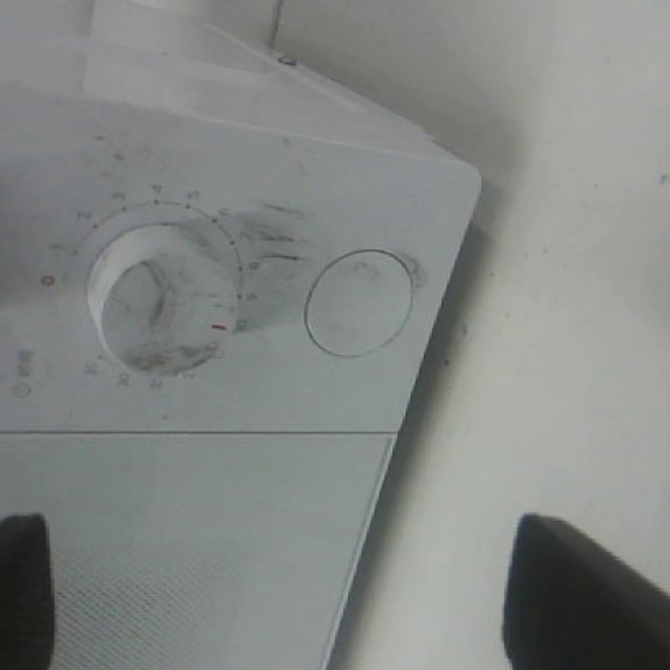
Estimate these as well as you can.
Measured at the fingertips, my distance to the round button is 13.8cm.
